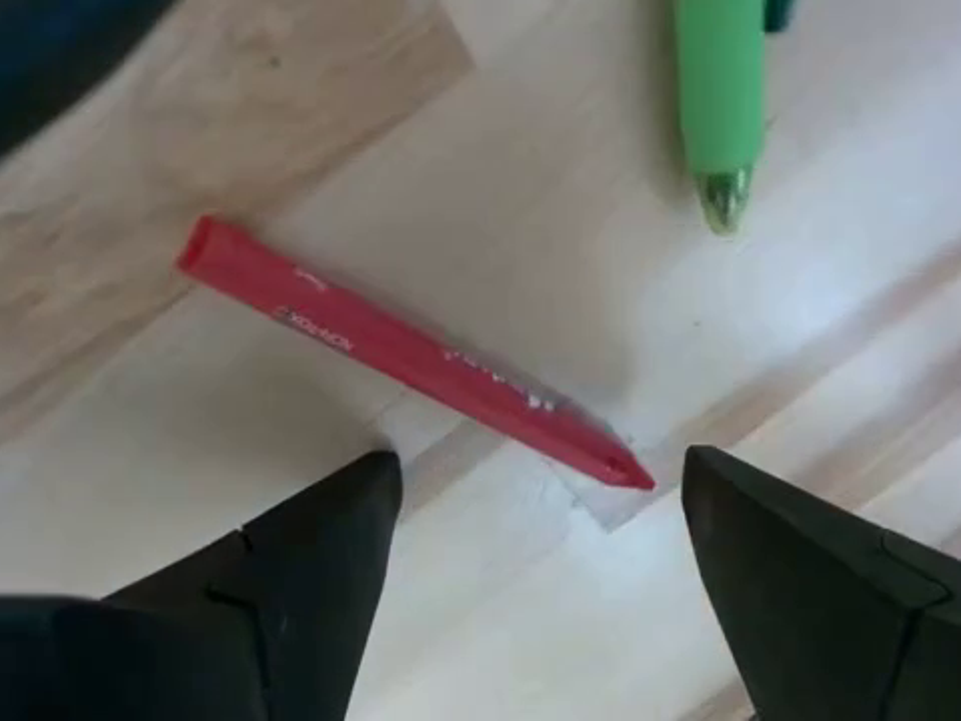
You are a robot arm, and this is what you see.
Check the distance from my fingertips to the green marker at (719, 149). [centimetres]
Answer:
5.8 centimetres
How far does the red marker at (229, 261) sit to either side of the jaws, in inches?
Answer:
1.6 inches to the left
